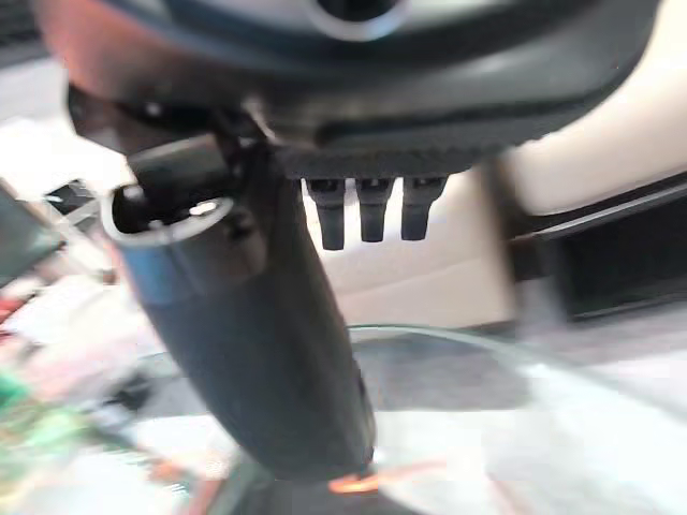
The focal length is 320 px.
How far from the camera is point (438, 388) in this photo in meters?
0.204

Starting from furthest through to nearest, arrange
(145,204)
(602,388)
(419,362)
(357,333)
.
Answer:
(357,333) → (419,362) → (602,388) → (145,204)

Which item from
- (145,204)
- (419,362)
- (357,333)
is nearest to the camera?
(145,204)

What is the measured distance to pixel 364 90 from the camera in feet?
0.158

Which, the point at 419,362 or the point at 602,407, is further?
the point at 419,362

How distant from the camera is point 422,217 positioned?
13.6 cm

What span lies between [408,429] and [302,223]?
0.571ft

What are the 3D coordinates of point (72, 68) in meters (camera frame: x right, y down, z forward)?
(-0.040, -0.030, 0.048)

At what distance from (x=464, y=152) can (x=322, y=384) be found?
0.062m

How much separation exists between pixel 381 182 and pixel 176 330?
75mm

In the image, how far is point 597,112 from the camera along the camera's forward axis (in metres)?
0.429

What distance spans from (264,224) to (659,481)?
169 mm

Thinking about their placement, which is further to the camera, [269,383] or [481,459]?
[481,459]

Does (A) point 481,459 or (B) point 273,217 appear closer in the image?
(B) point 273,217

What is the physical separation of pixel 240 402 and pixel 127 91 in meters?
0.064

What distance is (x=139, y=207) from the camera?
0.061 m

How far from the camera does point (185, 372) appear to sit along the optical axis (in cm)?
7.1

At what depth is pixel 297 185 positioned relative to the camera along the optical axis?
7.1 centimetres

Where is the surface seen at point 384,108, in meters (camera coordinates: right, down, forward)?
(0.007, -0.025, 0.050)

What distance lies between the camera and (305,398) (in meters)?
0.079

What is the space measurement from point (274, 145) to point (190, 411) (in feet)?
1.349

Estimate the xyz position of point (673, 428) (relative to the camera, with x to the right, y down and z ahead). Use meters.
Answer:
(0.130, 0.064, 0.123)

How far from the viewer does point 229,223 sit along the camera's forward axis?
0.056 meters
